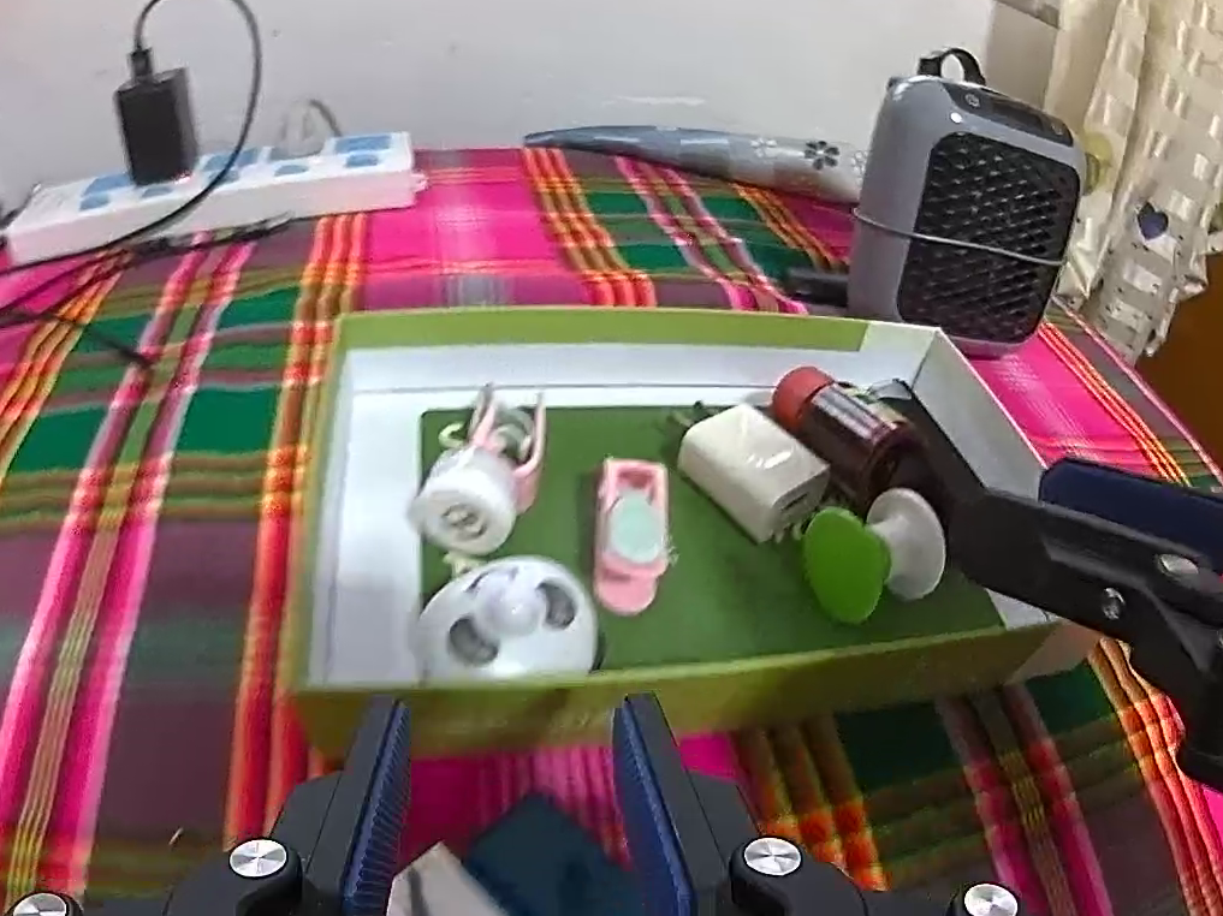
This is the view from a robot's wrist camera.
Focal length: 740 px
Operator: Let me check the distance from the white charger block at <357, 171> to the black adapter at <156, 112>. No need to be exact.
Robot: 13 centimetres
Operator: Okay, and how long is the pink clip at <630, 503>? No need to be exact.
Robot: 5 centimetres
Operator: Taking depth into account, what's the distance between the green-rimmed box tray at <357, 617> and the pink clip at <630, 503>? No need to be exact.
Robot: 8 centimetres
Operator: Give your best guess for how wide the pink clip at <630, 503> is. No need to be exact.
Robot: 2 centimetres
